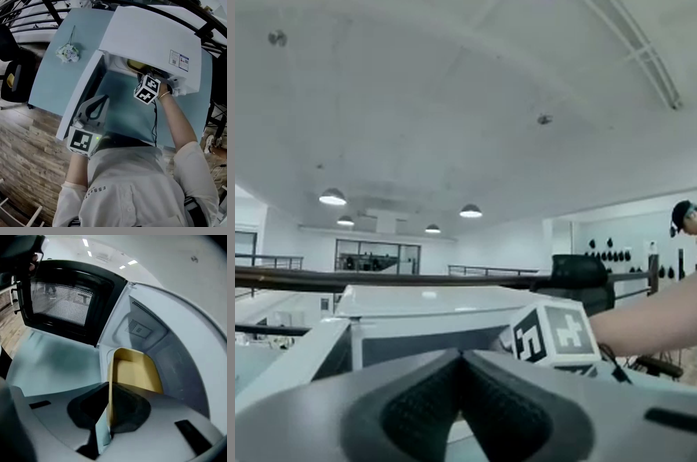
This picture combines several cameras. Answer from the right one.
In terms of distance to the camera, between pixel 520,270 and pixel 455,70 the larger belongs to pixel 520,270.
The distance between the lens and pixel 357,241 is 592 cm.
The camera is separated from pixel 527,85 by 259 cm.
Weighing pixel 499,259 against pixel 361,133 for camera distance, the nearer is pixel 361,133.
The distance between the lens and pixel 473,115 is 326 cm.
